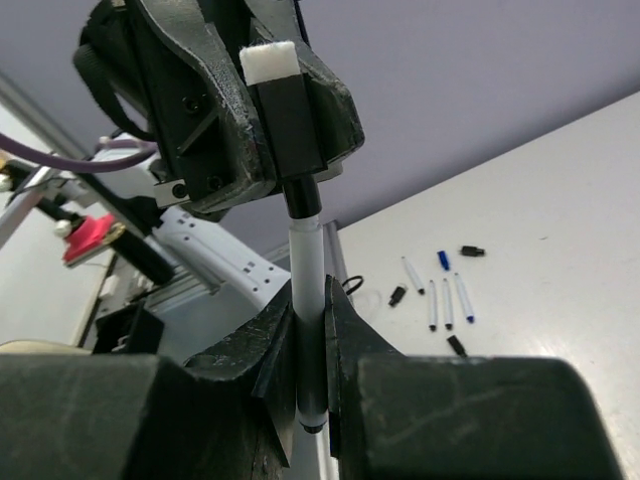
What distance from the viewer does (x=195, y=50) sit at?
0.11 metres

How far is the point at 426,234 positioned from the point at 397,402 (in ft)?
2.24

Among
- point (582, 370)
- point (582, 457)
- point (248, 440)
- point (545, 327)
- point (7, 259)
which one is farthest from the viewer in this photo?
point (7, 259)

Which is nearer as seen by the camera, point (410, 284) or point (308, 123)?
point (308, 123)

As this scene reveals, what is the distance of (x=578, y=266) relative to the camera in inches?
20.55

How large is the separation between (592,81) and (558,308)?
44.6 cm

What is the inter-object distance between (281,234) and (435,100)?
40.0 centimetres

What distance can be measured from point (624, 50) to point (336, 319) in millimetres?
826

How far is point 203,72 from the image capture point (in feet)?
0.32

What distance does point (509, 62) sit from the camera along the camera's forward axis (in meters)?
0.65

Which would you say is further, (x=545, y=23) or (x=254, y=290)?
(x=545, y=23)

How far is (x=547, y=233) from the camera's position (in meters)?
0.58

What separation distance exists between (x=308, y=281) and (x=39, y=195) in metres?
0.90

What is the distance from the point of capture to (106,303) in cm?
281.7

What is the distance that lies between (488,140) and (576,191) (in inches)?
7.61

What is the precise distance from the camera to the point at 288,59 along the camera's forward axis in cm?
8.4

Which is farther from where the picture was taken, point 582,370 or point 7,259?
point 7,259

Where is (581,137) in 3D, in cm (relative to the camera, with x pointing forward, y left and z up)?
(66.6, -45.1, 17.7)

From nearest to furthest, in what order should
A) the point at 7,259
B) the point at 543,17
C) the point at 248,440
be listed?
the point at 248,440
the point at 543,17
the point at 7,259

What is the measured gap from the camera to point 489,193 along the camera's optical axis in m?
0.68

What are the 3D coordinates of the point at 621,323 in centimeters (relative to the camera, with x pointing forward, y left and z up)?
(45.4, -35.5, -9.8)

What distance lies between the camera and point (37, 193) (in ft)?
2.54

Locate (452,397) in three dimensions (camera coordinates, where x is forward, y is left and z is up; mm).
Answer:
(32, -11, -13)
